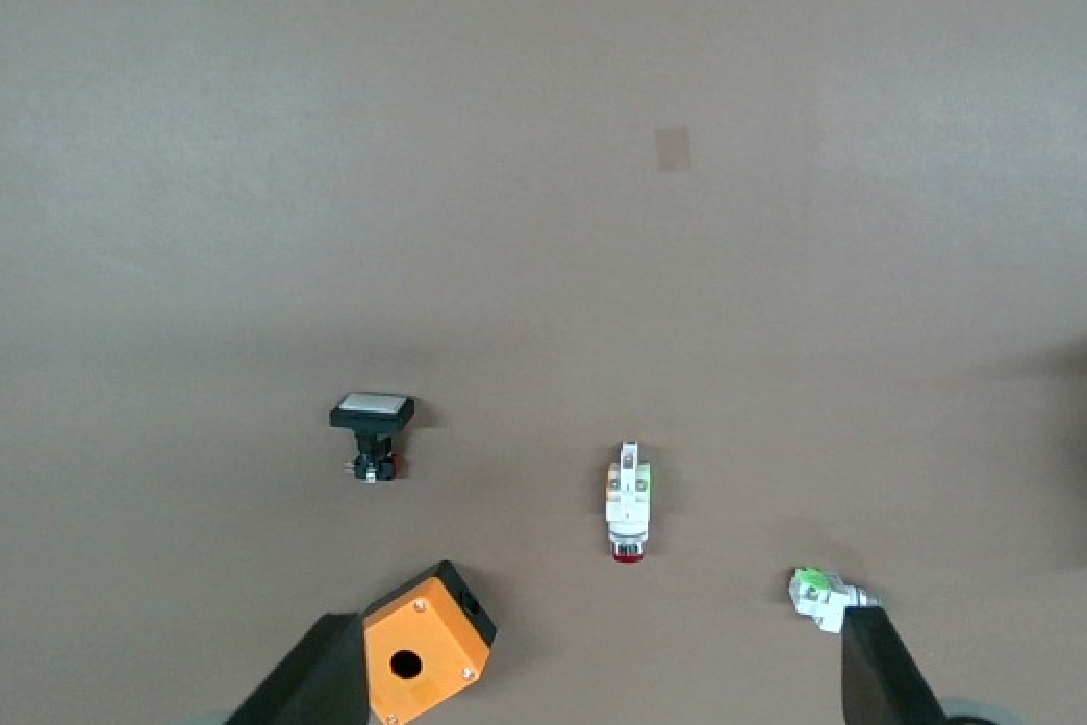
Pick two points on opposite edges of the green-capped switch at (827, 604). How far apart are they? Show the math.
True span ≈ 3.7 cm
Edge pixels: (816, 625), (841, 579)
Span in pixels = √((841 − 816)² + (625 − 579)²) = 52 px
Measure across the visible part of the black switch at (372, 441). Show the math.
True span ≈ 6.4 cm
Edge pixels: (372, 392), (372, 482)
Span in pixels = 482 − 392 = 90 px
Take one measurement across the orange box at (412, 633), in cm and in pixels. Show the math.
True span ≈ 8.0 cm
Edge pixels: (389, 595), (451, 696)
Span in pixels = √((451 − 389)² + (696 − 595)²) = 119 px
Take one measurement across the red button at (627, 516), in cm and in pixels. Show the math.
True span ≈ 8.5 cm
Edge pixels: (627, 442), (627, 561)
Span in pixels = 561 − 442 = 119 px
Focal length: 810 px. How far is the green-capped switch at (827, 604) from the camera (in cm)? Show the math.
Depth = focal length × true span ÷ span in pixels = 810 × 3.7 ÷ 52 = 57.6 cm
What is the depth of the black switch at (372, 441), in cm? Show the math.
Depth = focal length × true span ÷ span in pixels = 810 × 6.4 ÷ 90 = 57.6 cm
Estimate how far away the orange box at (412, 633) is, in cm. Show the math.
Depth = focal length × true span ÷ span in pixels = 810 × 8.0 ÷ 119 = 54.5 cm
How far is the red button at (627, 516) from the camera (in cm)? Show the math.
Depth = focal length × true span ÷ span in pixels = 810 × 8.5 ÷ 119 = 57.9 cm
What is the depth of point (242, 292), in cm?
57.3
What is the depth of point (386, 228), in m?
0.566
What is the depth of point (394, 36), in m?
0.548
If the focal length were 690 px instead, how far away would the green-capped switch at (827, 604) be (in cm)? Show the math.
Depth = focal length × true span ÷ span in pixels = 690 × 3.7 ÷ 52 = 49.1 cm
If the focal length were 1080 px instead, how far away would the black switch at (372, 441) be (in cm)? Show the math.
Depth = focal length × true span ÷ span in pixels = 1080 × 6.4 ÷ 90 = 76.8 cm
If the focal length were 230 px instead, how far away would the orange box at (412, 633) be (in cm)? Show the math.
Depth = focal length × true span ÷ span in pixels = 230 × 8.0 ÷ 119 = 15.5 cm
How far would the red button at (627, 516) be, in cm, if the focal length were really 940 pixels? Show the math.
Depth = focal length × true span ÷ span in pixels = 940 × 8.5 ÷ 119 = 67.1 cm
